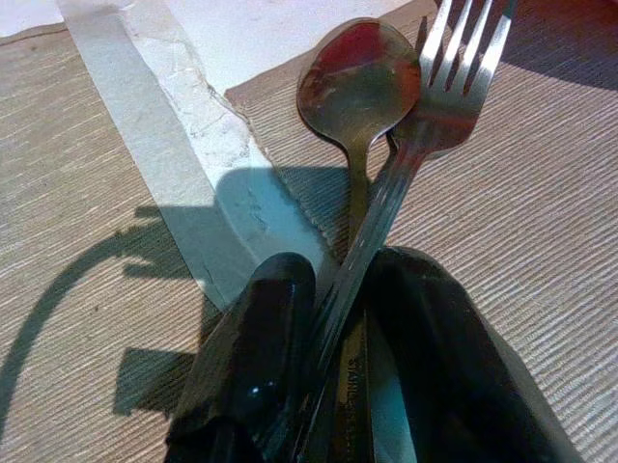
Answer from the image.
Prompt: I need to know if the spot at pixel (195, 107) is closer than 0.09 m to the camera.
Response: no

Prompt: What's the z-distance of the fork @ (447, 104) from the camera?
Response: I'd say 0.128 m.

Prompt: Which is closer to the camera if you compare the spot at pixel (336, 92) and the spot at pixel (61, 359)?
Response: The nearer one is the spot at pixel (61, 359).

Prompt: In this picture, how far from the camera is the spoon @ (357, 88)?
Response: Its depth is about 0.136 m.

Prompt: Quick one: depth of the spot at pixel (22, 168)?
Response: Around 0.136 m.

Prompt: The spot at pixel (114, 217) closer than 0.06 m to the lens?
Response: no

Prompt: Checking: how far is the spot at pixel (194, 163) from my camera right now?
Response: I'd say 0.129 m.

